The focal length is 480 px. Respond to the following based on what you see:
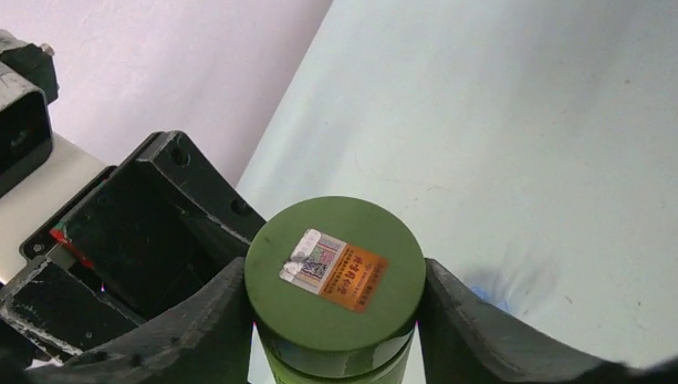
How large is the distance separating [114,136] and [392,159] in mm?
408

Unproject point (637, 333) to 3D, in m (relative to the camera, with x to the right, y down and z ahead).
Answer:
(0.226, 0.107, 0.352)

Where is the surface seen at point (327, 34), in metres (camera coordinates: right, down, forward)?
(-0.019, -0.262, 0.811)

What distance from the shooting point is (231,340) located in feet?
0.360

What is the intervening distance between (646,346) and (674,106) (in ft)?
0.677

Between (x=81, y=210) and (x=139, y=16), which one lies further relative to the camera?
(x=139, y=16)

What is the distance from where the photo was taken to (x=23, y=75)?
163mm

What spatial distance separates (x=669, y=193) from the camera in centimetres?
38.0

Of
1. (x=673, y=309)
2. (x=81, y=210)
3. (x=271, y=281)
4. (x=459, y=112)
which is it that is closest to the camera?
(x=271, y=281)

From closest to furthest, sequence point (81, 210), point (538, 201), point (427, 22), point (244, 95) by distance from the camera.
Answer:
1. point (81, 210)
2. point (538, 201)
3. point (427, 22)
4. point (244, 95)

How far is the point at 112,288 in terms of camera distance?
0.600ft

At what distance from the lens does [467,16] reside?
2.018 feet

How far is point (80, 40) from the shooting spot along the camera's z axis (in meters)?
0.645

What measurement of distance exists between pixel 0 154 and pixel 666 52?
50.5 cm

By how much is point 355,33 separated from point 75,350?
68.6cm

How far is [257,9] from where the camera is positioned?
0.804 meters

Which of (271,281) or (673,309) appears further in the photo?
(673,309)

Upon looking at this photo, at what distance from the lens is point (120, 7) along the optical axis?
66.9 cm

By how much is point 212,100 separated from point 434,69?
1.208ft

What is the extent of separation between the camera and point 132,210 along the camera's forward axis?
0.190 metres

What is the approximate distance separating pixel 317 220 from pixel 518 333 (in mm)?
66

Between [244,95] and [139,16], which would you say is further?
[244,95]

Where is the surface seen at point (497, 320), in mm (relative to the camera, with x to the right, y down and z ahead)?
(32, 26, 94)
